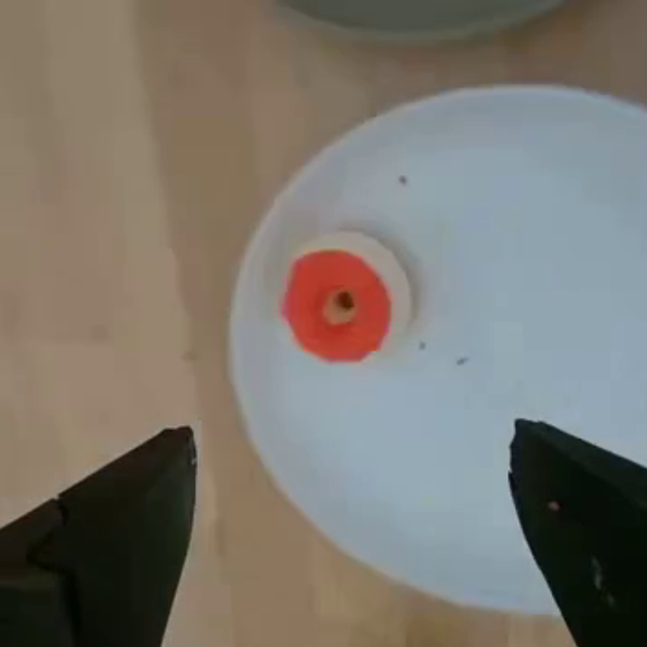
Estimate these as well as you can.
### If I poke the white plate at pixel (x=582, y=275) on its left side, will it slide toward the centre of the photo?
No

### Moving the white plate at pixel (x=582, y=275) which way, left or right, would make it less off-centre in the picture?
Left

